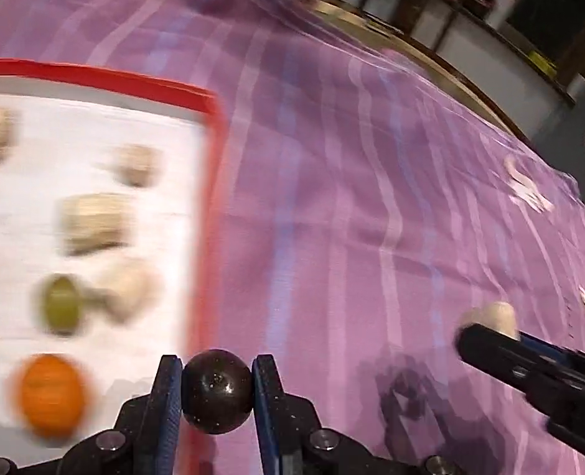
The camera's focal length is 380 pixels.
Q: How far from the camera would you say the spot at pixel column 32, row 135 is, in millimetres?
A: Roughly 211 millimetres.
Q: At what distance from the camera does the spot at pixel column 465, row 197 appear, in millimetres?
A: Roughly 373 millimetres.
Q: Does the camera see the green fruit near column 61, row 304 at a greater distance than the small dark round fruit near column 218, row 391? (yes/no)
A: Yes.
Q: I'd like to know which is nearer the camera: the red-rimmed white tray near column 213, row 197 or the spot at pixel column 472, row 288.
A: The red-rimmed white tray near column 213, row 197.
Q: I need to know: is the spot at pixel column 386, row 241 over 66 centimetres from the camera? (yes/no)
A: No.
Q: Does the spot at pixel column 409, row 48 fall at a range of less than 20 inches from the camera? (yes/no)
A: No.
